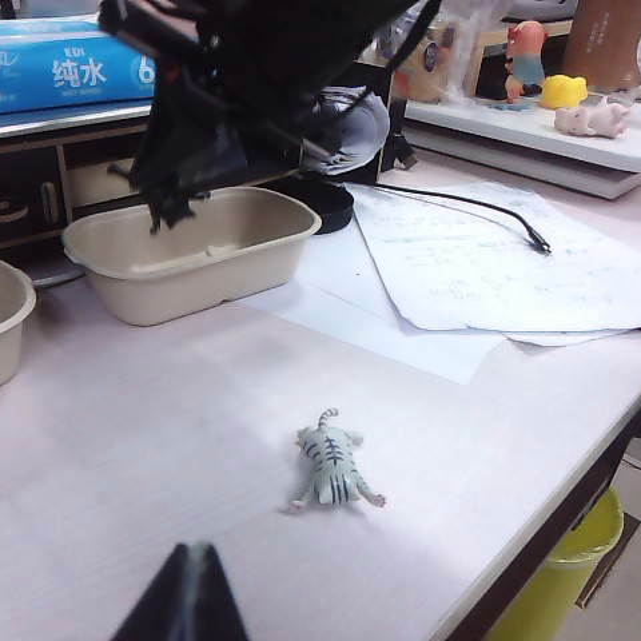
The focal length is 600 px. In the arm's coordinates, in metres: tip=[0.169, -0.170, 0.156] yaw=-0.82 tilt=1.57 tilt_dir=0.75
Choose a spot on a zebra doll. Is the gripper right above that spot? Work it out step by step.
Zebra doll: at (335, 481)
Where the gripper would land: below the picture
Gap right in the picture ≈ 0.046 m
Gap up in the picture ≈ 0.145 m
Picture right, in the arm's axes = (cos(yaw), sin(yaw)) = (cos(-0.82), sin(-0.82)) = (0.682, -0.731)
Picture up, in the arm's axes = (-sin(yaw), cos(yaw)) = (0.731, 0.682)
Move = gap right × picture right + gap up × picture up = 0.046 × (0.682, -0.731) + 0.145 × (0.731, 0.682) = (0.137, 0.065) m
Target = tip + move = (0.169, -0.170) + (0.137, 0.065) = (0.306, -0.105) m
Distance to move = √(0.137² + 0.065²) = 0.152 m
Lined up (within 0.02 m)? 0.152 ≥ 0.02, so no
